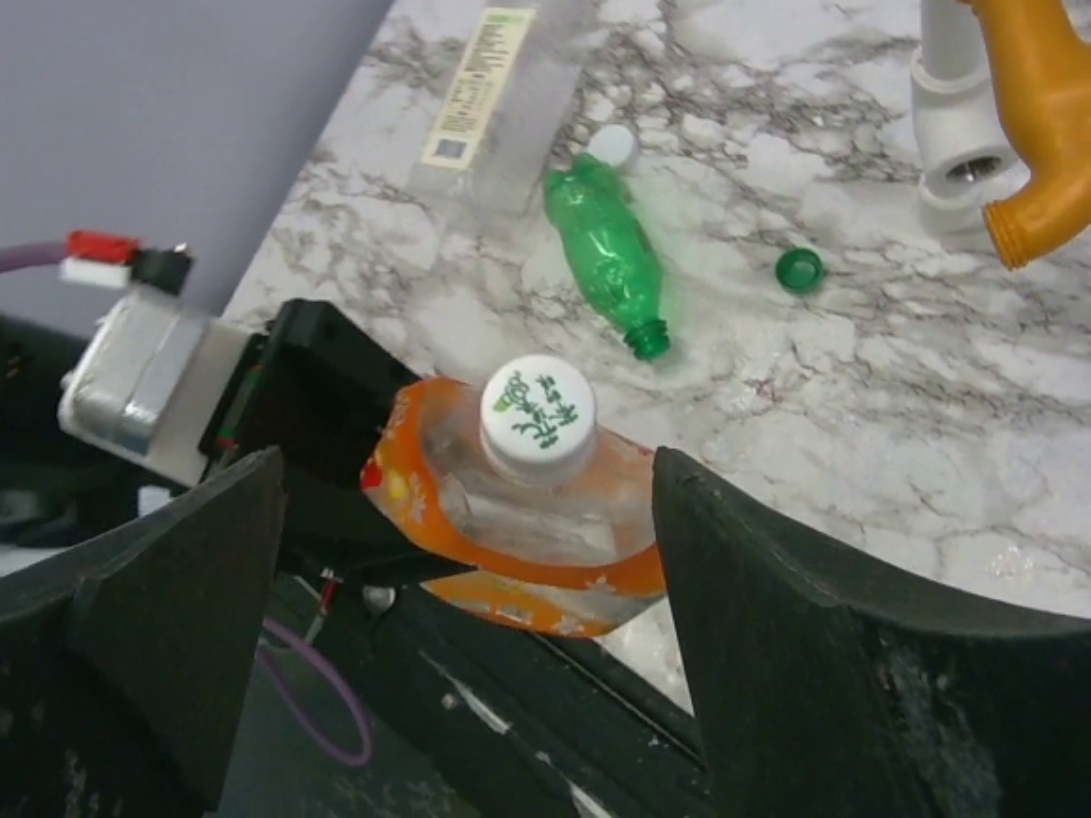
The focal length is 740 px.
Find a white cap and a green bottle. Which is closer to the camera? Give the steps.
White cap: at (539, 402), depth: about 18.2 cm
Green bottle: at (607, 247), depth: about 52.0 cm
Comparison: 18.2 < 52.0
Closer to the camera: white cap
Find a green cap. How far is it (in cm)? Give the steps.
Pixel: (799, 266)
Edge pixels: (783, 254), (817, 287)
Size in the image = sqrt((817 - 783)^2 + (287 - 254)^2) = 47 px
True size: about 3.1 cm
Distance from the camera = focal length * true size / size in the image = 740 * 3.1 / 47 = 48.8 cm
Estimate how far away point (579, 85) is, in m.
0.632
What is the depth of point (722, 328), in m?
0.524
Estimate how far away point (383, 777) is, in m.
0.564
